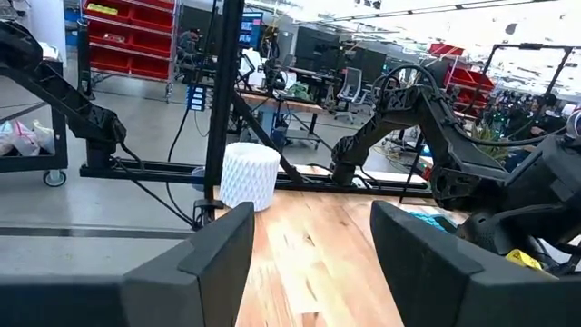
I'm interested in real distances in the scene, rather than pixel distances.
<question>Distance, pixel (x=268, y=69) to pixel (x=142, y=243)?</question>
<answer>1.56 meters</answer>
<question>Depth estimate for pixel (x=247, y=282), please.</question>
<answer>0.44 meters</answer>
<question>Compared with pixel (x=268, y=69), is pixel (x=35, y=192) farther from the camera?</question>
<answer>no</answer>
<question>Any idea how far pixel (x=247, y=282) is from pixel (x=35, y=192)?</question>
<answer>2.03 meters</answer>
